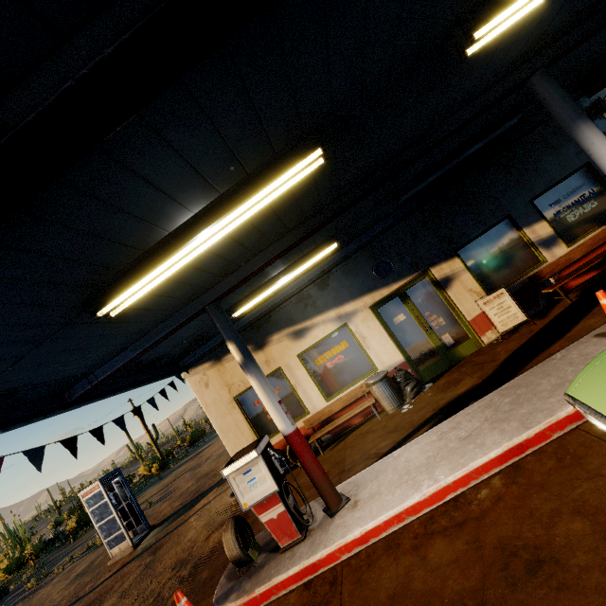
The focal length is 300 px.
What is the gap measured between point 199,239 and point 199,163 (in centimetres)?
84

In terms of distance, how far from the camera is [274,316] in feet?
29.2

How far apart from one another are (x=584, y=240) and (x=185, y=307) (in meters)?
9.75

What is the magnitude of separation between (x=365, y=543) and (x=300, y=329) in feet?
17.8

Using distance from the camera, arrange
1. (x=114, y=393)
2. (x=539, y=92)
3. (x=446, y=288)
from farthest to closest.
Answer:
(x=446, y=288) > (x=114, y=393) > (x=539, y=92)

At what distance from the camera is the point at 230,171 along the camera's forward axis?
109 inches

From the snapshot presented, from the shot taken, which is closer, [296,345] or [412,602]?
[412,602]

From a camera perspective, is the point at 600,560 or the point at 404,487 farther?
the point at 404,487

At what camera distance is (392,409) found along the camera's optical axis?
7.65 metres

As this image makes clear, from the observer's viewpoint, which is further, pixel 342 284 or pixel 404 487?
pixel 342 284

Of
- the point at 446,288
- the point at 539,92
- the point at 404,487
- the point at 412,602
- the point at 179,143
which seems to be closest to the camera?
the point at 179,143

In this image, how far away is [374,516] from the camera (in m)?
4.09

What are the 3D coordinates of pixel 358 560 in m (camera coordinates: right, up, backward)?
(0.70, -3.26, -3.84)

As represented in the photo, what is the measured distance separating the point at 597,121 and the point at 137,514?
63.1 ft

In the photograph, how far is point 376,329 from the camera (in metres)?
8.46

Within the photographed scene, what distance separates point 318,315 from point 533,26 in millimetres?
6697

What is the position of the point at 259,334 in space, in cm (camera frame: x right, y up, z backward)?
(-127, -94, -895)

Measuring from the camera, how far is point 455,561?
307 centimetres

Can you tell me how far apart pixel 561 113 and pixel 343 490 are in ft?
22.5

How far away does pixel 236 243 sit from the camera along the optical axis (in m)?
4.19

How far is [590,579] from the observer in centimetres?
227

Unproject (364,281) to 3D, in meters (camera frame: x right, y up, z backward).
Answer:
(1.73, 0.60, -8.57)

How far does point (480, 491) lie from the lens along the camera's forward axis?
3.65 meters
